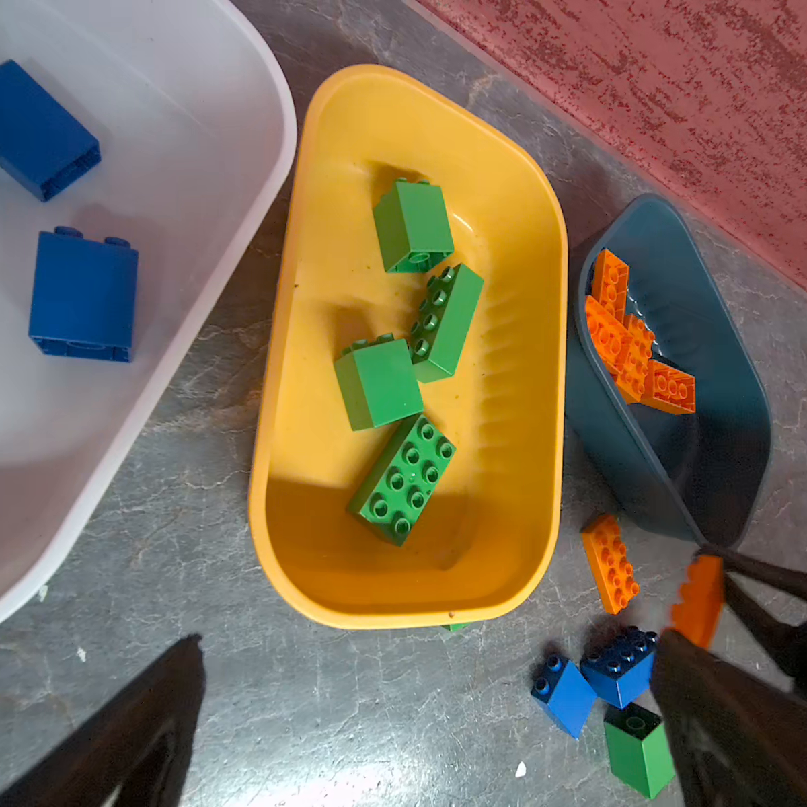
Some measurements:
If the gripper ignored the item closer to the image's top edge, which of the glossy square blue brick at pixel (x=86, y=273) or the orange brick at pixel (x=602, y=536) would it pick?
the orange brick
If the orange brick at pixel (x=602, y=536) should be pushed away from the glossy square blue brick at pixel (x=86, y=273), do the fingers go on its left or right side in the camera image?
left
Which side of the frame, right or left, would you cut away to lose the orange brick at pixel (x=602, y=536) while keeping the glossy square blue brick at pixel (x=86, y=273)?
right
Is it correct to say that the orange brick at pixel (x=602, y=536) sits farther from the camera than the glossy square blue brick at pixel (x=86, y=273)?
yes
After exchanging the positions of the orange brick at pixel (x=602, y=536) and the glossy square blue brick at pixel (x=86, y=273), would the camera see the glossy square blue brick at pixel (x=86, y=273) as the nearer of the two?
no
